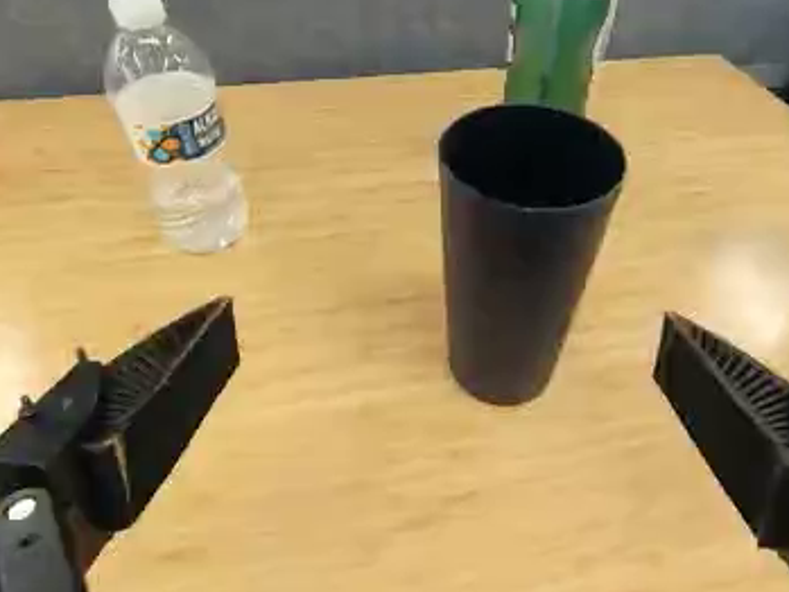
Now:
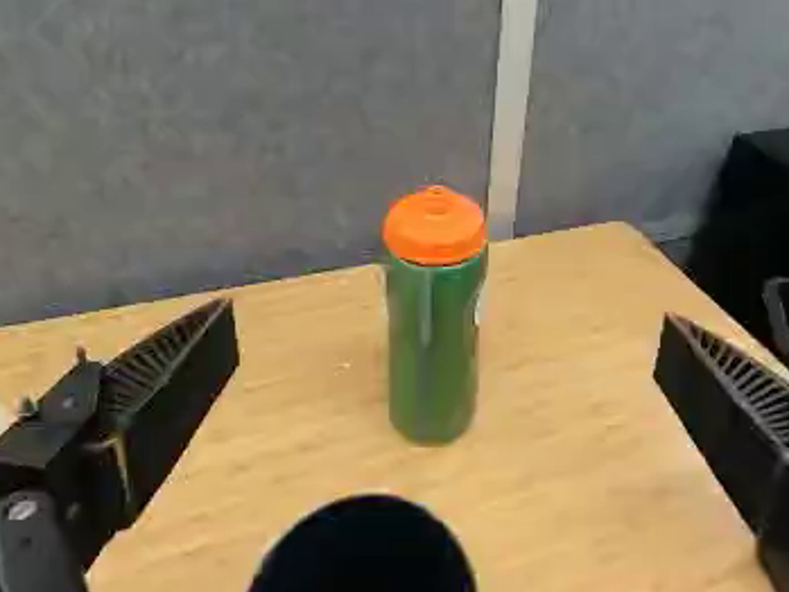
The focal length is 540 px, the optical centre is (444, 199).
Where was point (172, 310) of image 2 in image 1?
[297, 90]
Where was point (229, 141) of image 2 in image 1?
out of view
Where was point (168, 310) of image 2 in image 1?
[293, 90]
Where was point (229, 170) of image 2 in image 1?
out of view
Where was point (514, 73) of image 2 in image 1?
out of view
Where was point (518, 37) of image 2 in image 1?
out of view
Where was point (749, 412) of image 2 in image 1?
on the gripper
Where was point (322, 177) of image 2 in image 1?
out of view
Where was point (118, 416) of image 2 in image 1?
on the gripper
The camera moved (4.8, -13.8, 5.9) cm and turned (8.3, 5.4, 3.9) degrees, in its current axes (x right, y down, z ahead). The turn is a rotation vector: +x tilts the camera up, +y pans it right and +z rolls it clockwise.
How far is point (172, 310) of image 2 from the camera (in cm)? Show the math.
Same point in image 1: (297, 90)
Lens distortion: small
Corrected for the turn = (297, 90) rotated by (-8.3, -5.4, -3.9) degrees = (239, 180)
Parallax in y = 180 − 310 = -130 px
Pixels from centre = 180 − 199 = -19 px
Depth = (focal length × move down − pixels from centre × move ahead) ÷ parallax = (540 × (-13.8) − (-19) × 5.9) ÷ (-130) = (-7452 − (-112.1)) ÷ (-130) = -7339.9 ÷ (-130) = 56.5 cm
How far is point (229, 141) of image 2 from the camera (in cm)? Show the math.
Same point in image 1: out of view, so can't triangulate
Estimated depth ≈ 54.0 cm
